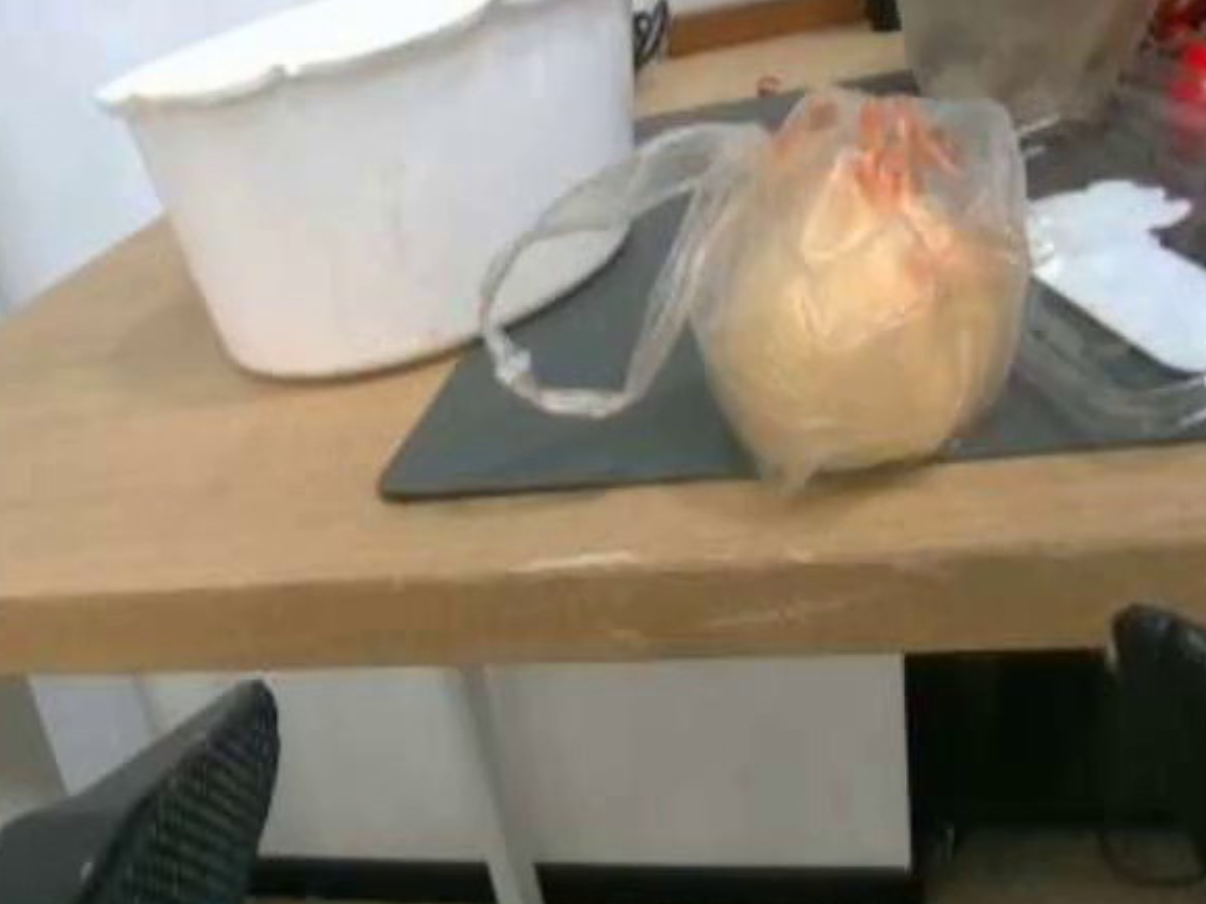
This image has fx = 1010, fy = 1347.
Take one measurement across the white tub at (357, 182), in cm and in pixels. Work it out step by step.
True size ≈ 18.3 cm
Opposite edges: (181, 241), (631, 92)
Apparent size = √((631 − 181)² + (241 − 92)²) = 474 px
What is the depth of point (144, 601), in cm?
30.7
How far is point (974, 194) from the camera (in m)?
0.257
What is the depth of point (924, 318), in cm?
23.8
